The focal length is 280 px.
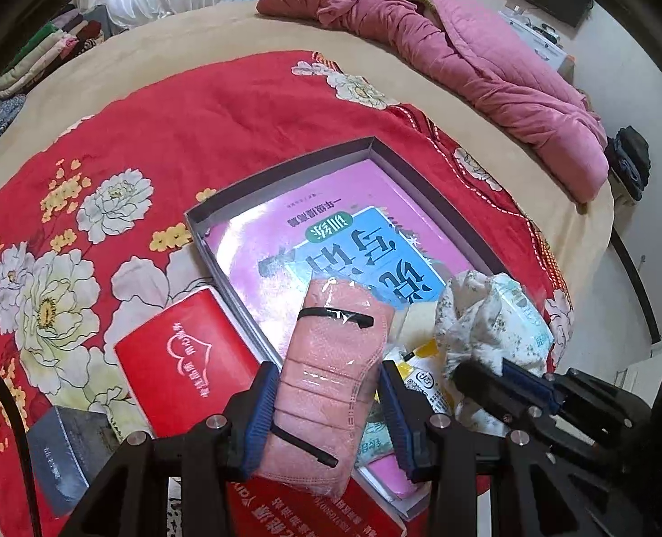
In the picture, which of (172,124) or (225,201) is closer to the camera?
(225,201)

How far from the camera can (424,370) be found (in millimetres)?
157

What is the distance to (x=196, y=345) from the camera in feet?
0.40

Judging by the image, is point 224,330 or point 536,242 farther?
point 536,242

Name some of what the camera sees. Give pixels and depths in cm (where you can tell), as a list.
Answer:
- cloth [477,316]: 12.0 cm
- red booklet [314,523]: 8.8 cm
- dark small box [71,451]
- red tissue pack [188,361]: 11.6 cm
- red floral blanket [175,140]: 29.7 cm
- grey shallow box [283,172]: 26.3 cm

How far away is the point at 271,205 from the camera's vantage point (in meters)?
0.26

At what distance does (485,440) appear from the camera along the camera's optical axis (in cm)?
6.4

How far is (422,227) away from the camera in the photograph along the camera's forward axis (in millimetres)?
283

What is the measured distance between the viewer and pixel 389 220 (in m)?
0.28

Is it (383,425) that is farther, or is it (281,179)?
(281,179)

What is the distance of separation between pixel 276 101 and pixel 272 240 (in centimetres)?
23.5

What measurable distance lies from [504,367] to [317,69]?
21.12 inches

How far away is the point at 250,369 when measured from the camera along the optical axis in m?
0.12

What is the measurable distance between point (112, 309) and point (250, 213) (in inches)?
6.32

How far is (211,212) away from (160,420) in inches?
7.22

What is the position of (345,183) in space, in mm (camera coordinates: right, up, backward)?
(16, 92, -291)

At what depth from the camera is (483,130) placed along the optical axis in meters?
0.44

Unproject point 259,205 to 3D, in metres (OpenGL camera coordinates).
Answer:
(-0.069, 0.062, -0.258)
